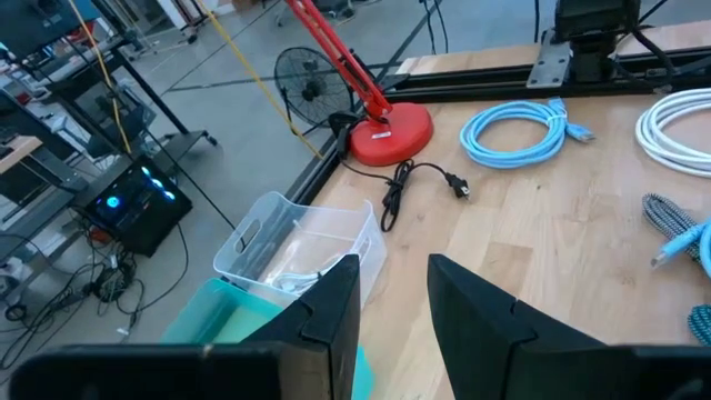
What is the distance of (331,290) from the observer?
0.080 meters

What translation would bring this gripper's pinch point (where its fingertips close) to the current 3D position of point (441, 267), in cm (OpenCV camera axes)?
(1.2, -0.2, -1.4)

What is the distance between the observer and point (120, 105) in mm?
2898

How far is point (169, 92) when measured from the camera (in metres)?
4.973

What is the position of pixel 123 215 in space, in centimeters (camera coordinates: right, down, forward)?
(-156.0, 7.2, 237.2)

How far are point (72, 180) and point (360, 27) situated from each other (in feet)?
10.441

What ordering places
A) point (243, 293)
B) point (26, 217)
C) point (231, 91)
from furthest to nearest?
point (231, 91)
point (26, 217)
point (243, 293)

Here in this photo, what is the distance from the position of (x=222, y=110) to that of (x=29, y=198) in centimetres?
186.6

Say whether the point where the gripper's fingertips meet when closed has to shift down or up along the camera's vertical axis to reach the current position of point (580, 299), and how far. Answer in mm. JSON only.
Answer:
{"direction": "down", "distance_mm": 73}

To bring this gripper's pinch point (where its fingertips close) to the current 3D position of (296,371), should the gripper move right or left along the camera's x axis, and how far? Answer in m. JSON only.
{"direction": "left", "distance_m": 0.017}

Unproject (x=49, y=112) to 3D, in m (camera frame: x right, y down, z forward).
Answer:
(-2.750, -0.813, 3.164)

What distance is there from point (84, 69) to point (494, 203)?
3.017m

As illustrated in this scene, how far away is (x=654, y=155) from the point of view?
41.5 centimetres

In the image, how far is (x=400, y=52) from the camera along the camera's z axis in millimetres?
3189

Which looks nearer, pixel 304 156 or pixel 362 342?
pixel 362 342

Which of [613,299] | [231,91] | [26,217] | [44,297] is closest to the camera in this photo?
[613,299]

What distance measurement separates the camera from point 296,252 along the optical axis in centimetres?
54.0

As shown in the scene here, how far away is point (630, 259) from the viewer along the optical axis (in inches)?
13.87

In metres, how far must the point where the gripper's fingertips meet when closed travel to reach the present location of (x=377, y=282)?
0.350

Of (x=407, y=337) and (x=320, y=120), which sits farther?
(x=320, y=120)

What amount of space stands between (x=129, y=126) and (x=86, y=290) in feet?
4.320

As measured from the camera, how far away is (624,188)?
0.407 metres

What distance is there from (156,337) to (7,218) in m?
1.434

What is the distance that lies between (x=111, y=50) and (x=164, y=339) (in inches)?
116.66

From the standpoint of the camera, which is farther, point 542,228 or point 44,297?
point 44,297

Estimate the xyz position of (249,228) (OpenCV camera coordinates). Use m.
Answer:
(-0.157, 0.035, 0.519)

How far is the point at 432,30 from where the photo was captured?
321.7cm
